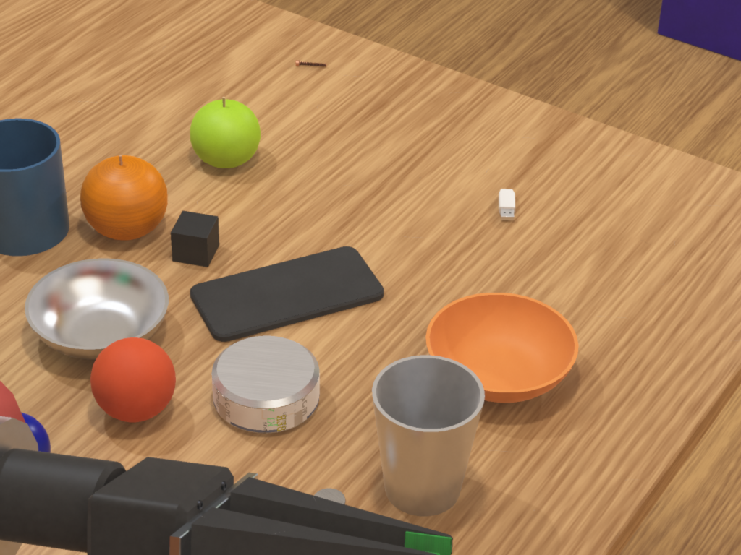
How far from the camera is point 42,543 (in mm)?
909

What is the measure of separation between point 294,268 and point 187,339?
0.403 feet

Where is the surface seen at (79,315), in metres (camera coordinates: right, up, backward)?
(-0.246, -0.032, -1.408)

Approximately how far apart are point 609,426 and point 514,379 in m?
0.088

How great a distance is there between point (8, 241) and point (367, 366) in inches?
13.62

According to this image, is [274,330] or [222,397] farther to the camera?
[274,330]

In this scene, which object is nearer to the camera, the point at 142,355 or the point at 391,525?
the point at 391,525

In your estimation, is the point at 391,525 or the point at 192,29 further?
the point at 192,29

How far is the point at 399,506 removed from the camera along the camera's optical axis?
124.6cm

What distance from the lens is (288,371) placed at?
1.314 m

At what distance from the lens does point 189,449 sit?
1.293 metres

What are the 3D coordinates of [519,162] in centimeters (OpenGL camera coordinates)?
(14.4, 11.1, -160.6)

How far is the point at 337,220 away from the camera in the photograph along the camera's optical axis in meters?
1.527

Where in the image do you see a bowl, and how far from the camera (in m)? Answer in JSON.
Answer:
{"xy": [506, 343], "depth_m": 1.392}

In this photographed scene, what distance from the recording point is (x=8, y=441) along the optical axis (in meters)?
0.928

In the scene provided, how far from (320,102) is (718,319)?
47.9 centimetres

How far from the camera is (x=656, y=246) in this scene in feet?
4.947

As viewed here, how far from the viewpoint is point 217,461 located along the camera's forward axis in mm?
1284
